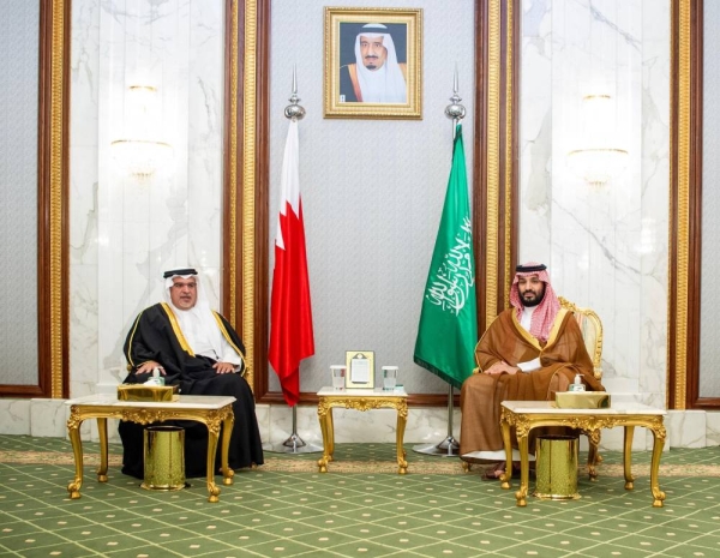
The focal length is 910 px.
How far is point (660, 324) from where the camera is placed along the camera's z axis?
689cm

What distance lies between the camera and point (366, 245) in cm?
715

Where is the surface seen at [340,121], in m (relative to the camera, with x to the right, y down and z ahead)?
(-0.16, -1.24, 7.17)

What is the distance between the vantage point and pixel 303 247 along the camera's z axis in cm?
674

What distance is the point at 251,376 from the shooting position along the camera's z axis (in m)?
7.02

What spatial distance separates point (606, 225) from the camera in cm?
684

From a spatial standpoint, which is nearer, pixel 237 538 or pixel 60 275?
pixel 237 538

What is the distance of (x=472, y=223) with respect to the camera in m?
7.10

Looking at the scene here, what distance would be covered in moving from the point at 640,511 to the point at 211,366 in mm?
2913

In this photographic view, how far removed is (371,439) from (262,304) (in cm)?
135

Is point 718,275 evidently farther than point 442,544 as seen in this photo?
Yes

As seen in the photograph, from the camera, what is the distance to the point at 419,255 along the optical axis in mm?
7145

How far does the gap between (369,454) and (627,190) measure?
276 centimetres

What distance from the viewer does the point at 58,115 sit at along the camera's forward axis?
7.17m

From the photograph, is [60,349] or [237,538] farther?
[60,349]

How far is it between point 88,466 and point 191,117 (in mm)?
2760

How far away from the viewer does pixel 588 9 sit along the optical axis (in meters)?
6.93

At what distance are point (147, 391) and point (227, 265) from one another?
2.22 meters

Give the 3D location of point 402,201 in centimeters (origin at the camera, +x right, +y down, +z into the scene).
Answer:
(34, -62, 716)

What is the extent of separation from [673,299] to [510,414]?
258 cm

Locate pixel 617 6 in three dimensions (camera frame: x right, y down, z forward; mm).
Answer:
(1962, -2076, 6902)
